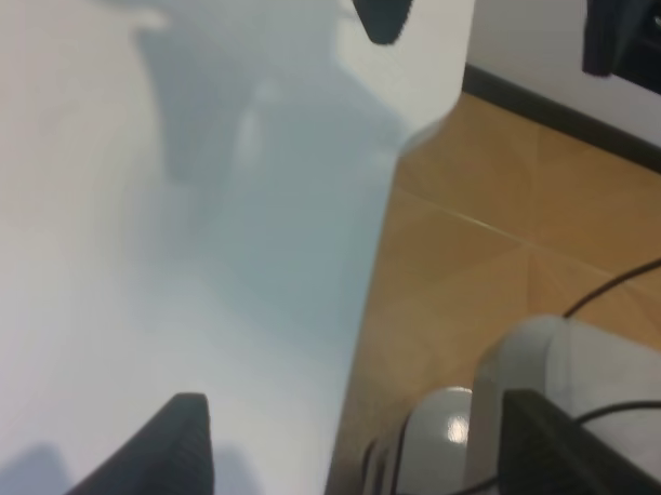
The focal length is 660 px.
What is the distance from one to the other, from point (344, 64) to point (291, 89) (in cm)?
2.3

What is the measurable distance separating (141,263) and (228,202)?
4.0 centimetres

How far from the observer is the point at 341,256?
241 mm

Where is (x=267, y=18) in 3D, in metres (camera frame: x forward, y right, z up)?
(0.274, -0.026, 0.095)

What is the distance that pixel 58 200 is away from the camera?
0.231 meters

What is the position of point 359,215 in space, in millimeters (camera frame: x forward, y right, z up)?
(243, 11, 12)

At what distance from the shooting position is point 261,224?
0.247 metres

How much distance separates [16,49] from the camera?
0.824 ft

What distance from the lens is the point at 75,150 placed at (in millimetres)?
241

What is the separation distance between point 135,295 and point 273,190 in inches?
2.51

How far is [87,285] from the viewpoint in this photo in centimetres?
22.2

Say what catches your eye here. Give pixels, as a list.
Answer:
- wooden floor [509, 254]

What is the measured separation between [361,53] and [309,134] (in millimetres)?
39

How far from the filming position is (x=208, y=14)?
28.2 cm

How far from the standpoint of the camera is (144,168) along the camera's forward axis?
246mm
